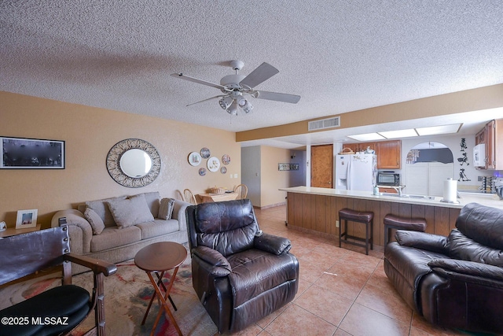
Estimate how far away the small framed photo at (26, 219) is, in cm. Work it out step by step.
Endpoints: (16, 219), (37, 219)
Real size: about 29.4 cm
Apparent size = 37 - 16 = 21 px
Focal length: about 200 px
Distance = focal length * real size / apparent size = 200 * 29.4 / 21 = 280.0 cm
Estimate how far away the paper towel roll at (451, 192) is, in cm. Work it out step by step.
Endpoints: (450, 177), (450, 202)
Real size: about 34.5 cm
Apparent size = 202 - 177 = 25 px
Distance = focal length * real size / apparent size = 200 * 34.5 / 25 = 276.0 cm
